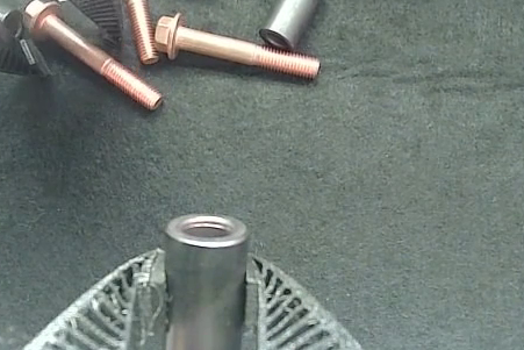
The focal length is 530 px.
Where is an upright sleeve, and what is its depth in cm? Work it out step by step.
Pixel: (205, 294)
Edge pixels: (165, 300), (245, 303)
Apparent size = sqrt((245 - 165)**2 + (303 - 300)**2) = 80 px
Actual size ~ 1.8 cm
Depth = focal length * actual size / apparent size = 530 * 1.8 / 80 = 11.9 cm
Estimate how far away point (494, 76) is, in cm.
23.3
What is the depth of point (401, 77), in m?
0.238
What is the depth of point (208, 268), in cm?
11.5
